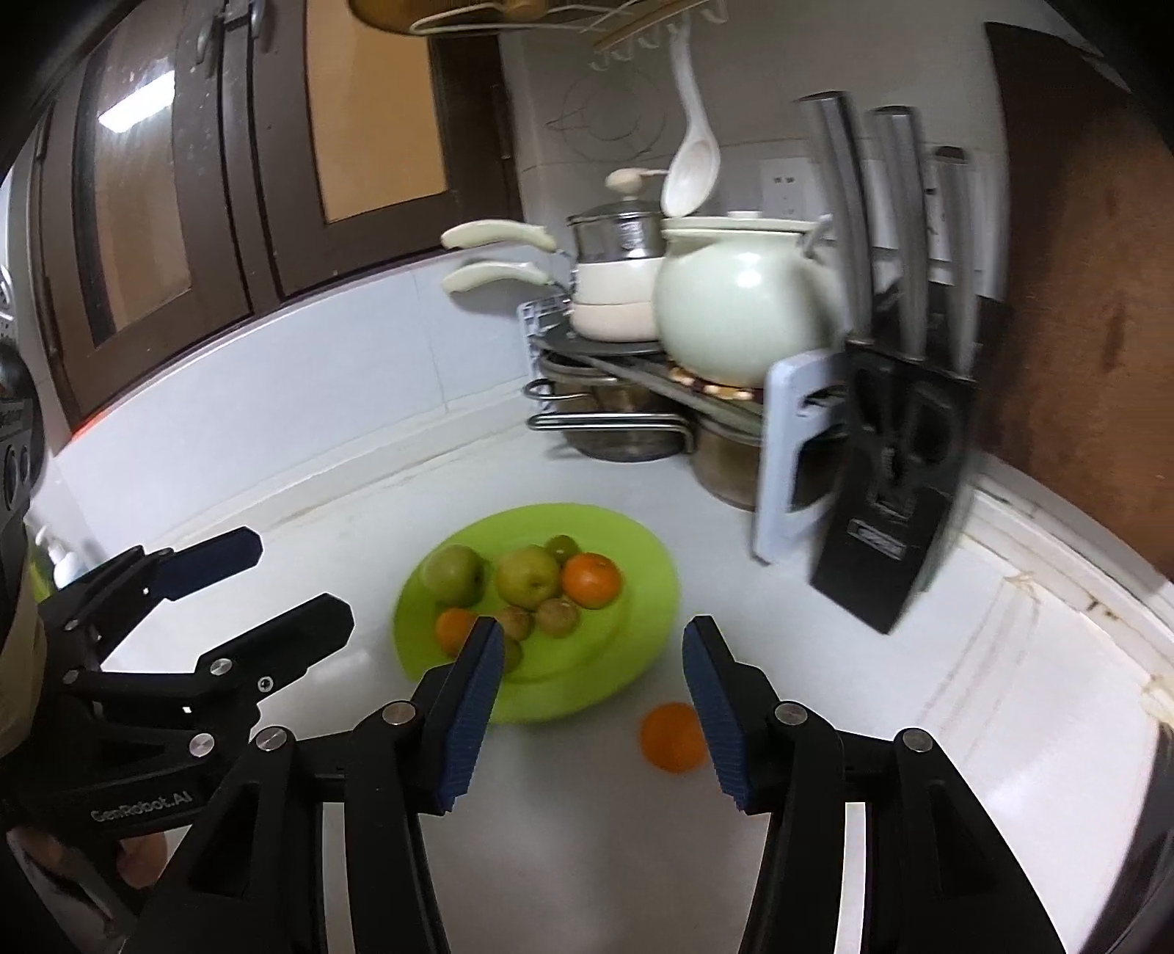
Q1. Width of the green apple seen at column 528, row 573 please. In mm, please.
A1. 51

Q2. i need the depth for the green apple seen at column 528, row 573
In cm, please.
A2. 31.5

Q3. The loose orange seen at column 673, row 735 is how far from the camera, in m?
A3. 0.213

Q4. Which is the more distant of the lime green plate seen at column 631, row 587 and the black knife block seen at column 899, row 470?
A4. lime green plate

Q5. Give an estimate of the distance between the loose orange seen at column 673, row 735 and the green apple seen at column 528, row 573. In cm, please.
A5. 15.3

